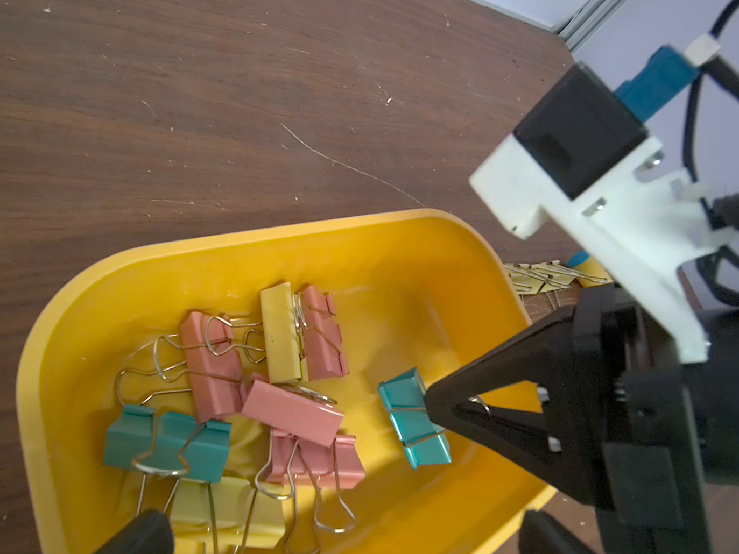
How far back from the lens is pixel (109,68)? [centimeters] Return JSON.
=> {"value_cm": 23.3}
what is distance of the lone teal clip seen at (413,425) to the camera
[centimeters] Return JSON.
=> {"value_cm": 21.3}
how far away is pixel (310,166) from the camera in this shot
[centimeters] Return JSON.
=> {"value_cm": 28.7}
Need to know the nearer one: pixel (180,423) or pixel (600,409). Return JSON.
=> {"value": "pixel (600,409)"}
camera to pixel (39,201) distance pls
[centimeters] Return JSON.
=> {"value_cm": 18.3}
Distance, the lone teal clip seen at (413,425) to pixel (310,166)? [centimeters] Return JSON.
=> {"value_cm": 19.3}
